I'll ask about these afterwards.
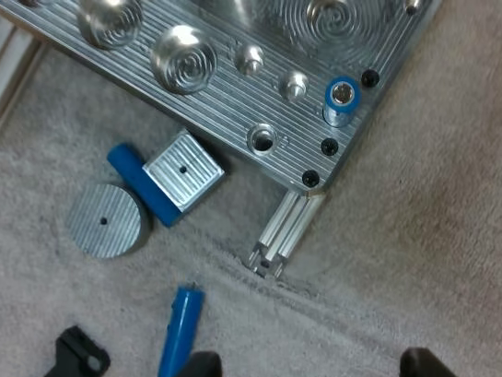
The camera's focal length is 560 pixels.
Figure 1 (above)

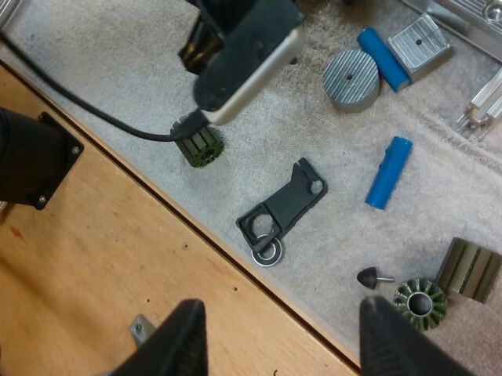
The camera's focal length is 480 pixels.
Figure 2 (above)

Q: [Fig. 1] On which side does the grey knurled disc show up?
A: left
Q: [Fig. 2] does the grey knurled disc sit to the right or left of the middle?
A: right
